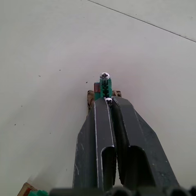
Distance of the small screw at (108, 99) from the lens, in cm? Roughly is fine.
Somewhere near 9 centimetres.
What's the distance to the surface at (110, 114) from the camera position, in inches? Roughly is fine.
Its depth is about 3 inches.
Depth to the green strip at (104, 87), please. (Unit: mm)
106 millimetres from the camera.
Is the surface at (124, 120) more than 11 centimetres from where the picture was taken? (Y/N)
N
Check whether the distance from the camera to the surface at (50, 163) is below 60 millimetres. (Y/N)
N
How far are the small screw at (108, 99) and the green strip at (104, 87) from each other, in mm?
approx 19 millimetres
